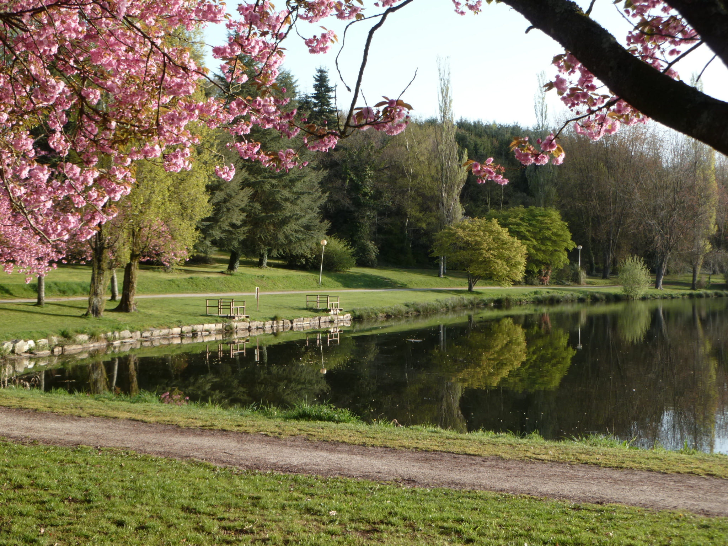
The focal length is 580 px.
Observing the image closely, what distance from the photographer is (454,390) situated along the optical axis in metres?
14.7

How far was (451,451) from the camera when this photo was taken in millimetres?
7797

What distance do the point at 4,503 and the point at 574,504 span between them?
16.5 feet

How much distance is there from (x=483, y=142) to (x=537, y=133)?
20.5ft

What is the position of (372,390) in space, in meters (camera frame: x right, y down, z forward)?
(0.22, 2.91, 14.42)

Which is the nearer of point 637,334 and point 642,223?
point 637,334

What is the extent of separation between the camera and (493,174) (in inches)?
217

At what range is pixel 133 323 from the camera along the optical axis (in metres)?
19.9

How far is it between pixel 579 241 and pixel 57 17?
57.3 m

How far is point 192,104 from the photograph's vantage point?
6.77 meters

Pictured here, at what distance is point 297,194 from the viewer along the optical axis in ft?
133

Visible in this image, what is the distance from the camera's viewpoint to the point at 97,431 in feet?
26.2

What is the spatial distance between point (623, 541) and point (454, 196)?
43.3 m

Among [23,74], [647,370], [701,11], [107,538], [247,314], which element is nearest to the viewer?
[701,11]

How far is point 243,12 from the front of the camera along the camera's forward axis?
5941mm

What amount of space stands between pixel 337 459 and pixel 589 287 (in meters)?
44.1

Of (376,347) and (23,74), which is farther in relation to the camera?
(376,347)

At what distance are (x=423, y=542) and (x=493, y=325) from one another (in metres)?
23.7

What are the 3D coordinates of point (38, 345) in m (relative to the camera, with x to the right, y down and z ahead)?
(-9.26, 2.07, 16.59)

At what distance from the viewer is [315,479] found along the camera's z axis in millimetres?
6105

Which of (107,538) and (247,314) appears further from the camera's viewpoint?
(247,314)

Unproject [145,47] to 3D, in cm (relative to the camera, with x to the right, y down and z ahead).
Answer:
(-249, -257, 665)

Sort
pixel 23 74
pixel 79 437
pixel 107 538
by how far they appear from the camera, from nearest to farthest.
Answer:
pixel 107 538 < pixel 23 74 < pixel 79 437
